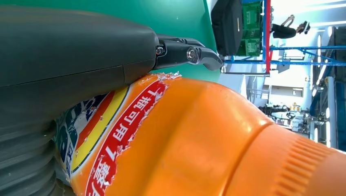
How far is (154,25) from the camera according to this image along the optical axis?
20.08 inches
